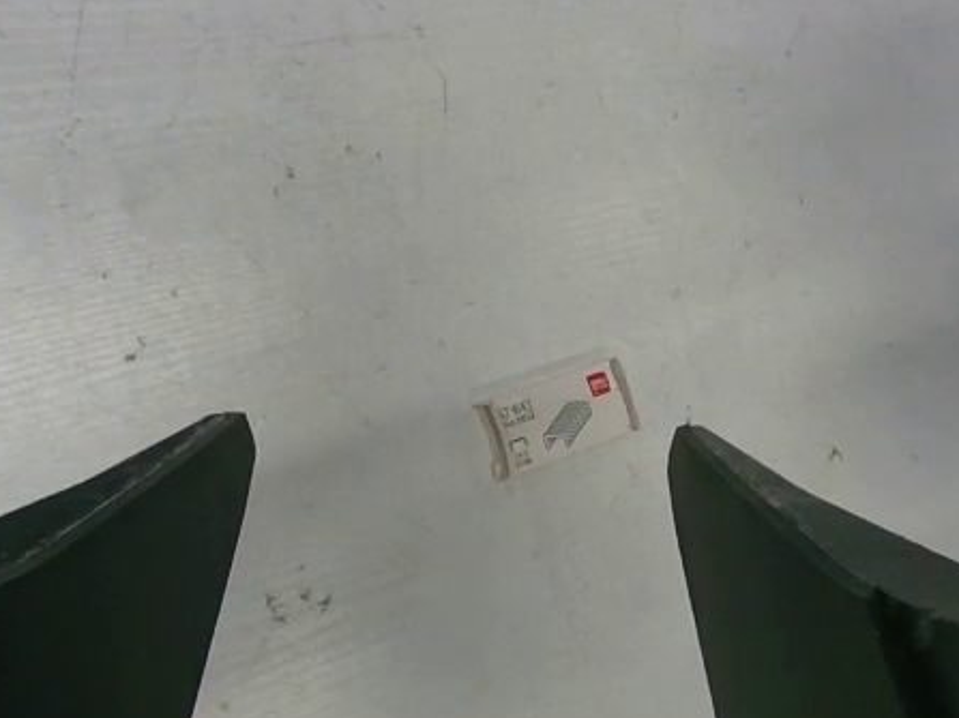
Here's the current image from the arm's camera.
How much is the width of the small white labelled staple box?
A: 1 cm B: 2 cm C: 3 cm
C
